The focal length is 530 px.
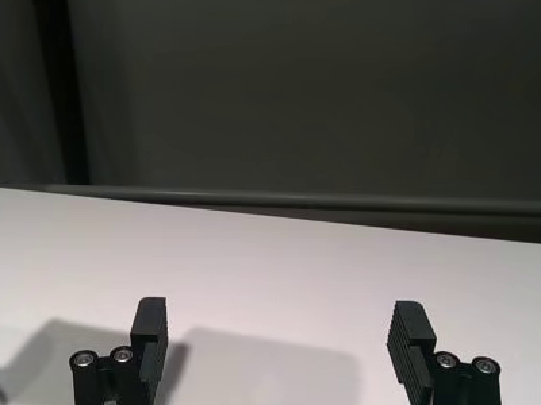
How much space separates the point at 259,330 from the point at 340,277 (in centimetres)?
8.3

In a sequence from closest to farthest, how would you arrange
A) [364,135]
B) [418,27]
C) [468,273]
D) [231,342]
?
1. [231,342]
2. [468,273]
3. [418,27]
4. [364,135]

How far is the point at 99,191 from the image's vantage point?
78.2 cm

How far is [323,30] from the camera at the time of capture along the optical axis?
84.1 cm

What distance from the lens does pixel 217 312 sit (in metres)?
0.345

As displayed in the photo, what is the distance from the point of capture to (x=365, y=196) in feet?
2.576

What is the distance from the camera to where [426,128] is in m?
0.899

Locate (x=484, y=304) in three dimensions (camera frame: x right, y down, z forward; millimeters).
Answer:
(144, 69, 361)

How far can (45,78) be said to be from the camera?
3.016 ft

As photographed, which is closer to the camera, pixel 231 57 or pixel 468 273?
pixel 468 273

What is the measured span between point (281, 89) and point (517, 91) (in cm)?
36.6

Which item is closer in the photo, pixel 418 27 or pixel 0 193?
pixel 0 193

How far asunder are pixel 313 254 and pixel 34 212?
0.253 meters

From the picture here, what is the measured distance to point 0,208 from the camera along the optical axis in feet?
1.550

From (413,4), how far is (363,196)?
0.293 m

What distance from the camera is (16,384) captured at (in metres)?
0.282

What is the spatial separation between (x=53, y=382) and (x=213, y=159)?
0.691 meters

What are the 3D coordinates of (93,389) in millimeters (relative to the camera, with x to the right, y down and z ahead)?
(-45, 47, 129)

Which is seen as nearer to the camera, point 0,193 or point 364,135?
point 0,193

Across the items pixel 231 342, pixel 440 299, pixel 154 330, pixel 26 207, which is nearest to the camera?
pixel 154 330

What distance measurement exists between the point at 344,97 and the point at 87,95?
0.442 meters

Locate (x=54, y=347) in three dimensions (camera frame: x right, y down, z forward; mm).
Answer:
(-131, 88, 309)

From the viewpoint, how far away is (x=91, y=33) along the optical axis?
88.1 cm
